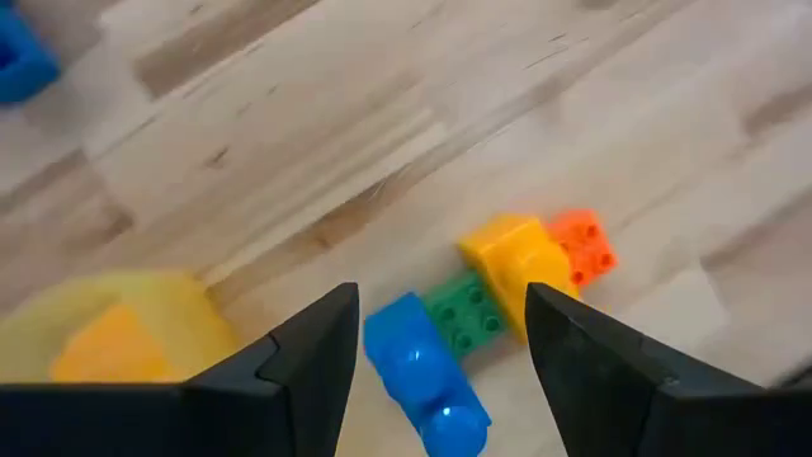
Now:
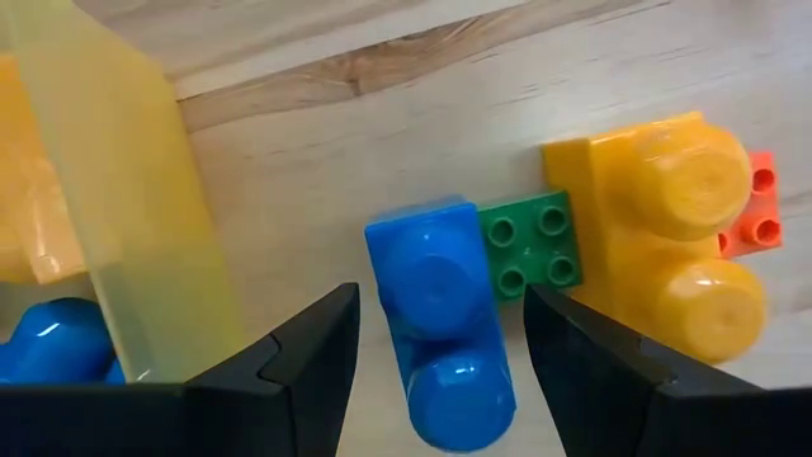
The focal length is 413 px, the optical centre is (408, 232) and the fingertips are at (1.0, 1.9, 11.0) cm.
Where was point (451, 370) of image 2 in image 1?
[442, 414]
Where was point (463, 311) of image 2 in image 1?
[440, 376]
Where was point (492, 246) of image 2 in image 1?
[445, 325]
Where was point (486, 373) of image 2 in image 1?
[463, 410]
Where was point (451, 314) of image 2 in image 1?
[431, 382]
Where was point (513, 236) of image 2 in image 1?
[456, 315]
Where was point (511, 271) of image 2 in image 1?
[462, 335]
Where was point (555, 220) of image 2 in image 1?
[478, 296]
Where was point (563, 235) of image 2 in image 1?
[486, 304]
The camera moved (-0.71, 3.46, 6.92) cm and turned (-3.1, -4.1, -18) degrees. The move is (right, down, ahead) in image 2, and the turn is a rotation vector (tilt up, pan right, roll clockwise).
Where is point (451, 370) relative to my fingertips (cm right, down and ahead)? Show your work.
Same point in image 1: (442, 414)
Lens distortion: small
Corrected for the turn = (442, 414) rotated by (3.1, 4.1, 18) degrees = (417, 395)
Disparity in x = 417 - 451 = -34 px
Pixels from centre = 417 - 408 = 9 px
Depth = (focal length · move right - pixels from centre · move ahead) / disparity = (413 · (-0.71) - 9 · 6.92) / (-34) = (-293.23 - 62.28) / (-34) = -355.51 / (-34) = 10.5 cm
Right of the camera = (x - centre x) · depth / focal length = (451 - 408) · 10.5 / 413 = 1.1 cm
Down from the camera = (y - centre y) · depth / focal length = (370 - 232) · 10.5 / 413 = 3.5 cm
From the fingertips = (right, down, depth) - fingertips = (1.1, 3.5, 10.5) - (1.0, 1.9, 11.0) = (0.1, 1.6, -0.5) cm
Would the fingertips close on that exact spot? maybe
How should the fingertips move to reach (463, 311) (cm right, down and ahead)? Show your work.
Same point in image 1: (440, 376)
Lens distortion: small
Corrected for the turn = (440, 376) rotated by (3.1, 4.1, 18) degrees = (426, 360)
Disparity in y = 360 - 311 = 49 px
Pixels from centre = 360 - 232 = 128 px
Depth = (focal length · move down - pixels from centre · move ahead) / disparity = (413 · 3.46 - 128 · 6.92) / 49 = (1428.98 - 885.76) / 49 = 543.22 / 49 = 11.1 cm
Right of the camera = (x - centre x) · depth / focal length = (463 - 408) · 11.1 / 413 = 1.5 cm
Down from the camera = (y - centre y) · depth / focal length = (311 - 232) · 11.1 / 413 = 2.1 cm
From the fingertips = (right, down, depth) - fingertips = (1.5, 2.1, 11.1) - (1.0, 1.9, 11.0) = (0.5, 0.2, 0.1) cm
Would the fingertips close on that exact spot? yes
